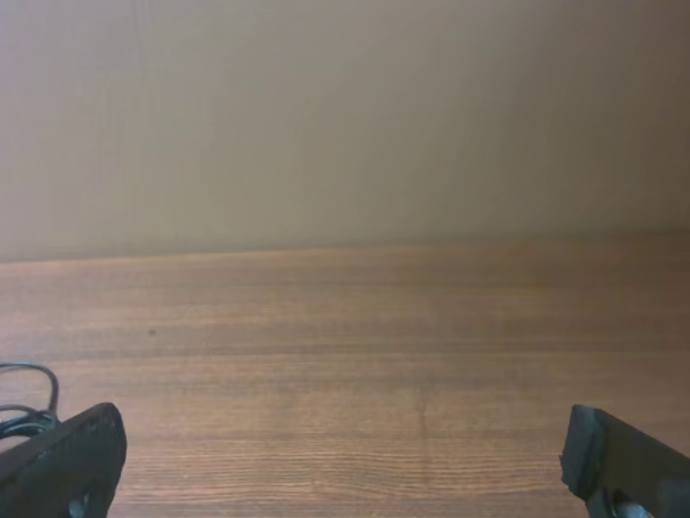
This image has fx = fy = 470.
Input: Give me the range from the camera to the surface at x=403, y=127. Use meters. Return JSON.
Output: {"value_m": 0.580}
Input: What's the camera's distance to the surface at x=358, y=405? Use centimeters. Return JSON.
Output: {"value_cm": 36.1}
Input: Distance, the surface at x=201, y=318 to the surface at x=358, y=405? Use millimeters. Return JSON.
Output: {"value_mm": 210}
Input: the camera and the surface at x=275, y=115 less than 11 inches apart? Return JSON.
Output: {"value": false}
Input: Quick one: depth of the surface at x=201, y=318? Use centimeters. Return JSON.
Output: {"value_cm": 48.8}
